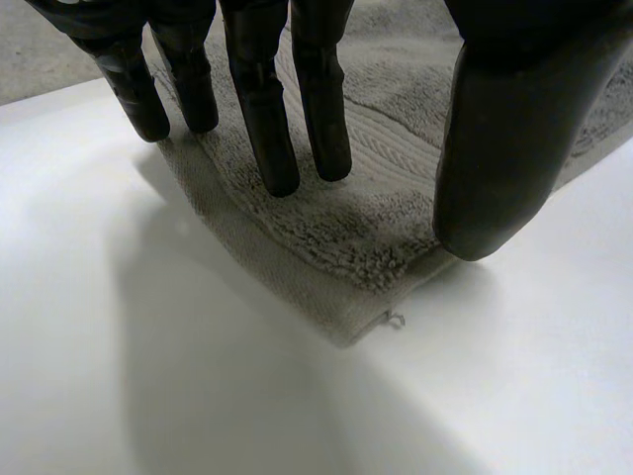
Q1. Does pixel (117, 180) lie beyond 4 in of the camera? Yes or no?
A1. yes

Q2. Does pixel (62, 64) lie beyond 30 in of the camera? Yes or no?
A2. no

Q3. Does pixel (84, 228) lie beyond 3 in of the camera? Yes or no?
A3. yes

Q4. Does pixel (21, 23) lie beyond 40 in of the camera? Yes or no?
A4. no

Q5. Does pixel (17, 81) lie beyond 8 in of the camera? Yes or no?
A5. yes

Q6. Does pixel (74, 79) lie beyond 10 in of the camera? Yes or no?
A6. yes

Q7. Please compute the straight-line distance between pixel (74, 79) and pixel (117, 180). In inches, please.
A7. 16.5 in

